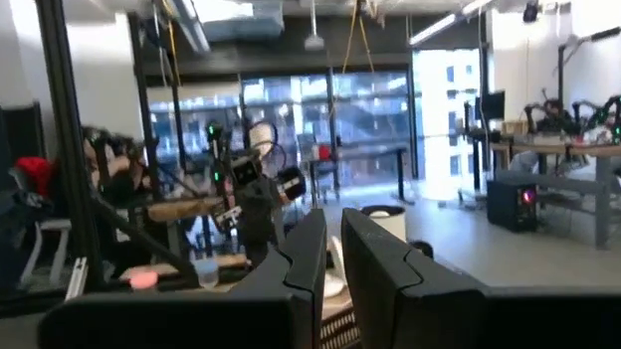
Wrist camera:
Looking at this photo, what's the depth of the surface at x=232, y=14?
It's about 3529 mm away.

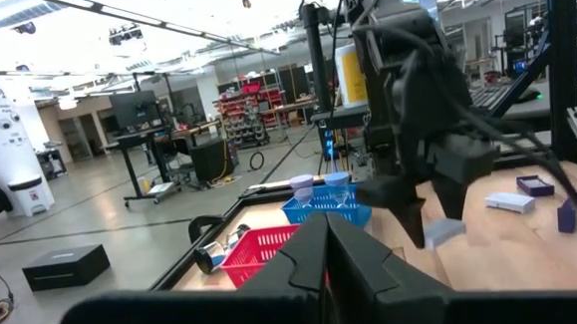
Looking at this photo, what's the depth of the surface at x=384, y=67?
It's about 347 mm away.

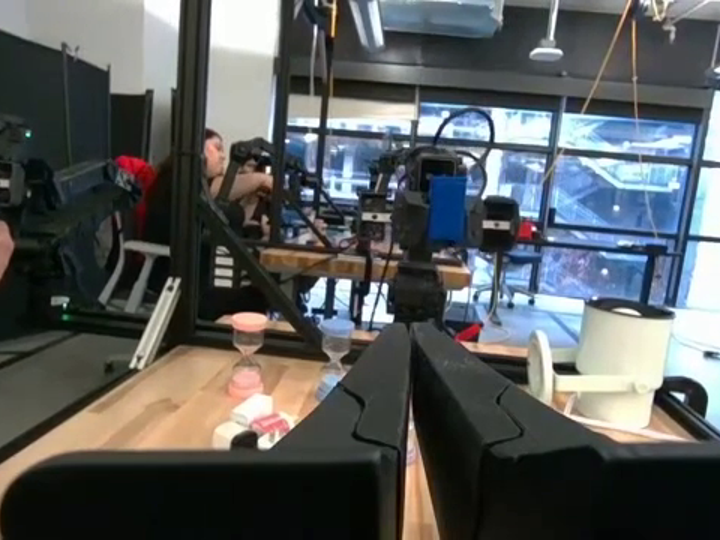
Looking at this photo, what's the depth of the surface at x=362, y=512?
It's about 36 mm away.

